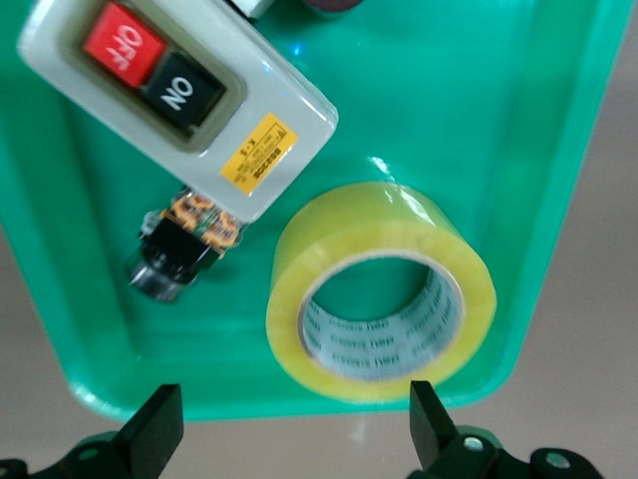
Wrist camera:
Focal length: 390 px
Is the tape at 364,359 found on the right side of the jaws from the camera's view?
Yes
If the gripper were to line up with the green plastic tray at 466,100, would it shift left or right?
Right
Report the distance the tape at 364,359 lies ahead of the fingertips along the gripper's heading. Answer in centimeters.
5.4 cm
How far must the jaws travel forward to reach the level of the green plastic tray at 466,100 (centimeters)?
3.2 cm
